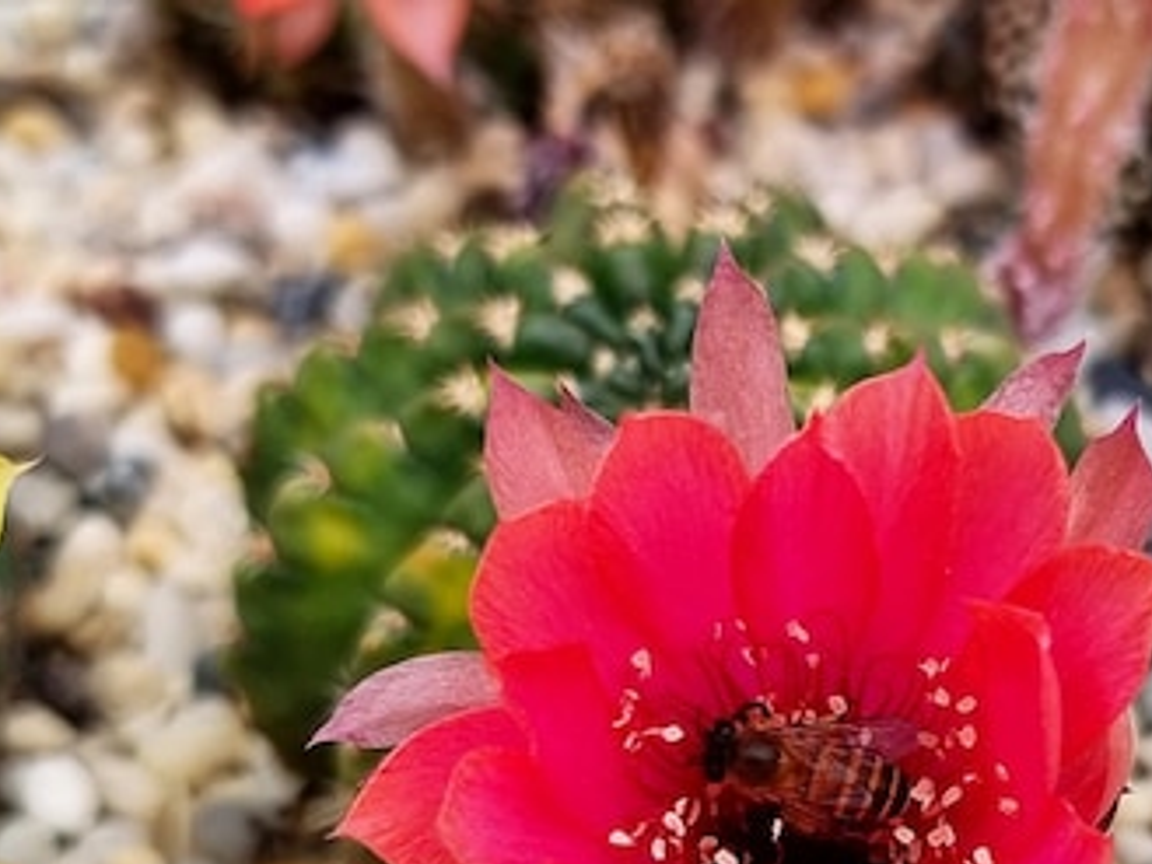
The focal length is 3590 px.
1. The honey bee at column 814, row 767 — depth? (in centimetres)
21.2
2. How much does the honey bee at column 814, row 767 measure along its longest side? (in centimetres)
1.2
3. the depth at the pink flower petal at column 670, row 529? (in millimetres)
210
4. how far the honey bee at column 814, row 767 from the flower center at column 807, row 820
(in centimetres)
0.4
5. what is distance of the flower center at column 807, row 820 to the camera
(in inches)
8.5
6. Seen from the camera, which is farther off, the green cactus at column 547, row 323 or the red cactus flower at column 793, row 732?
green cactus
